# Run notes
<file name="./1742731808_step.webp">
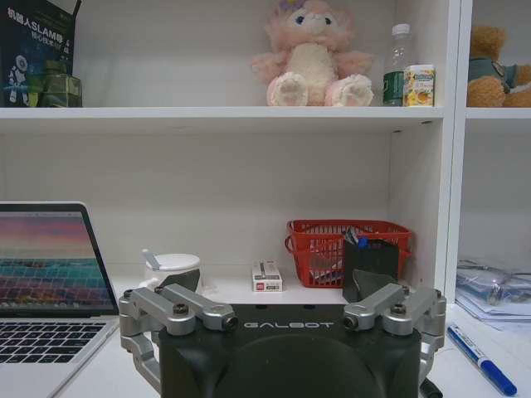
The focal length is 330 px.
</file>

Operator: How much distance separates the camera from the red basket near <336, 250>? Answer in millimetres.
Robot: Around 631 mm
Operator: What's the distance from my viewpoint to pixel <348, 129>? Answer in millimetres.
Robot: Around 707 mm
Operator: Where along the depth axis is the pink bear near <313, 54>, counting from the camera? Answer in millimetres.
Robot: Around 647 mm
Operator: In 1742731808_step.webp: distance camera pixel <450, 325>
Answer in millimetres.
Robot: Around 467 mm
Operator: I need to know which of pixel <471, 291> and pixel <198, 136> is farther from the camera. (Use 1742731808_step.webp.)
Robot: Pixel <198, 136>
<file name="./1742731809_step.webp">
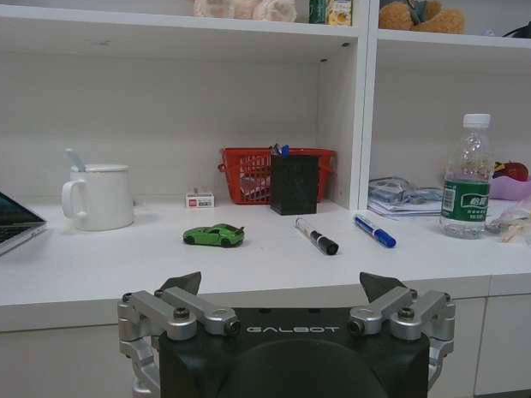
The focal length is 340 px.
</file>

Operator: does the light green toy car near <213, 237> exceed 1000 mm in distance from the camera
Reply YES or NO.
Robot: NO
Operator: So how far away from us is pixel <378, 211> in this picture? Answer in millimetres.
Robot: Around 642 mm
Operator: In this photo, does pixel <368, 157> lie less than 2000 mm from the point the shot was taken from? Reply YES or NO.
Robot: YES
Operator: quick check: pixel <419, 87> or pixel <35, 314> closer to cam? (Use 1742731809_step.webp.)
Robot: Pixel <35, 314>
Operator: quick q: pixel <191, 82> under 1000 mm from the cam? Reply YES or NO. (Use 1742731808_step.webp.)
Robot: YES
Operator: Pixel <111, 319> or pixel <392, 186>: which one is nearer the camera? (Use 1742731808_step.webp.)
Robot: Pixel <111, 319>
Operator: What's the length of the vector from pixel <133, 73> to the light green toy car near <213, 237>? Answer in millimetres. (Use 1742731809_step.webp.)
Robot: Around 552 mm
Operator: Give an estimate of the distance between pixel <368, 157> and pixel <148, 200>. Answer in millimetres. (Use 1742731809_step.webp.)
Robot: Around 487 mm
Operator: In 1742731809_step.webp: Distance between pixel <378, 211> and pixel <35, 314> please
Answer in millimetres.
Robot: Around 552 mm
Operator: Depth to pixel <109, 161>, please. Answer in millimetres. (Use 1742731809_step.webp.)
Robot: Around 818 mm
